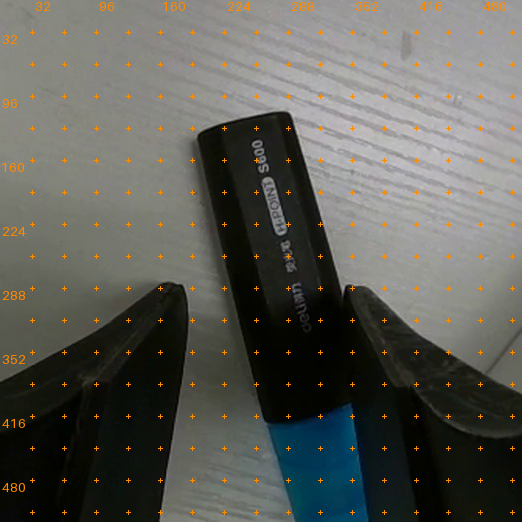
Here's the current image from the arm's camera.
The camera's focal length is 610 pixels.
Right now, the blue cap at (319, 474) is four centimetres from the gripper tips.
